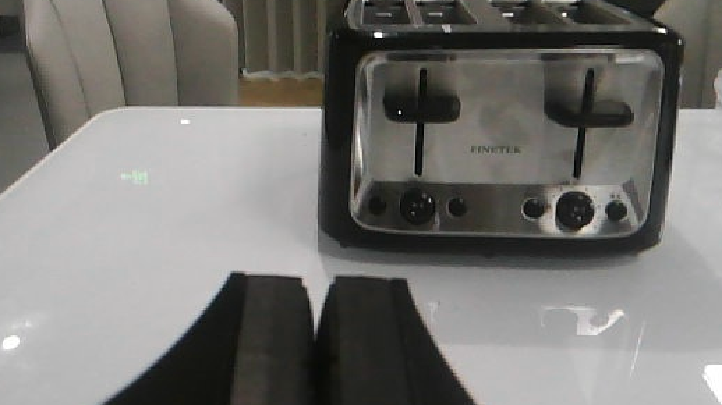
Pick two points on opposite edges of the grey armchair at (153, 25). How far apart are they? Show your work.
True size ~ 46.7 cm
Edge pixels: (27, 55), (227, 8)
Size in pixels = sqrt((227 - 27)**2 + (55 - 8)**2) = 205 px
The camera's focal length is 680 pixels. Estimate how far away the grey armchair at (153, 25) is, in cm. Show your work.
Distance from the camera = focal length * true size / size in pixels = 680 * 46.7 / 205 = 154.9 cm
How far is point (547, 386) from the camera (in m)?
0.39
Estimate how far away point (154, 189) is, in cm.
67.0
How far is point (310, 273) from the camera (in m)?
0.52
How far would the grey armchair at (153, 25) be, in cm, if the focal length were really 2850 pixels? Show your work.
Distance from the camera = focal length * true size / size in pixels = 2850 * 46.7 / 205 = 649.2 cm
